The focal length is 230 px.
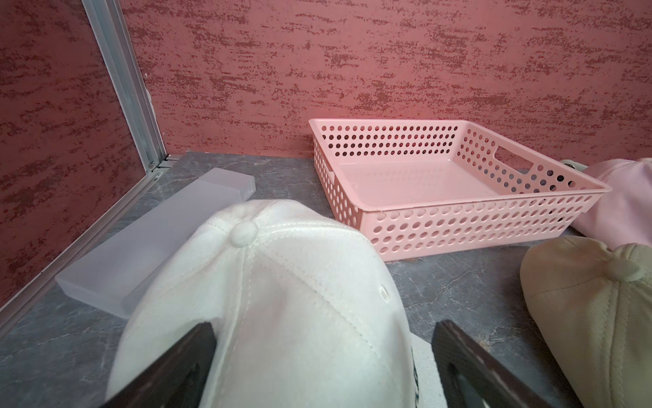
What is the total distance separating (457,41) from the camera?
1.317 ft

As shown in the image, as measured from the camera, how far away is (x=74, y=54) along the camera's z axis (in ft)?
1.021

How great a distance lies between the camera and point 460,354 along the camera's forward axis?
0.077m

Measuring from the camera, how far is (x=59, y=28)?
0.292 metres

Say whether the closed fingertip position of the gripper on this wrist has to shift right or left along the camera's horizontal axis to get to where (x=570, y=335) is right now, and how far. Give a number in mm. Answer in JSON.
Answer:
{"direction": "right", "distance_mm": 181}

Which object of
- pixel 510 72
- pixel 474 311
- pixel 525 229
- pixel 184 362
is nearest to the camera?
pixel 184 362

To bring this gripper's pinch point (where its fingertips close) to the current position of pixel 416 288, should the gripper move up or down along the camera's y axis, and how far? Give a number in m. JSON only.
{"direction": "down", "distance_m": 0.034}

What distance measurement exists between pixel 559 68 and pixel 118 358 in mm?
700

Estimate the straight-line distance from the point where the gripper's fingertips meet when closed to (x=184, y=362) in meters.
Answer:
0.050

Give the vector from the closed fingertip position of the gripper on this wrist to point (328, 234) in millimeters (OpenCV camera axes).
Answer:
(3, -34, 28)

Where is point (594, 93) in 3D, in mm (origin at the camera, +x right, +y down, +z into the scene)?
(557, -210, 470)

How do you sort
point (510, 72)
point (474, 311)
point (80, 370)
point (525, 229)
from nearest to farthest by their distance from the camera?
point (80, 370), point (474, 311), point (525, 229), point (510, 72)

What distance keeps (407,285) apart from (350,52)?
36.5 cm

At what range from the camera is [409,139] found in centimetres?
45.7

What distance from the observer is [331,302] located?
86mm

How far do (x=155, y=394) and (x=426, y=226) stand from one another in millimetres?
240

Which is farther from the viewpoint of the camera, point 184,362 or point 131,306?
point 131,306

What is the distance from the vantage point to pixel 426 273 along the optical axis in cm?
25.9

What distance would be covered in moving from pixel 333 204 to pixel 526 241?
0.883 ft

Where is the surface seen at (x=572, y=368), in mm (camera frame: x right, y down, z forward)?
(181, 113, 166)

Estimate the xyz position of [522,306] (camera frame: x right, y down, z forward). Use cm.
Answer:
(20.6, 10.0, 23.7)

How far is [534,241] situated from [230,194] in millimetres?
424

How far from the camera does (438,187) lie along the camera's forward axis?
1.338ft

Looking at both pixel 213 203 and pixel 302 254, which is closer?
pixel 302 254

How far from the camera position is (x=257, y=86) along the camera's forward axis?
0.421 metres

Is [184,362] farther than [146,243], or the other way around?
[146,243]

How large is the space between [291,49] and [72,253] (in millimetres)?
418
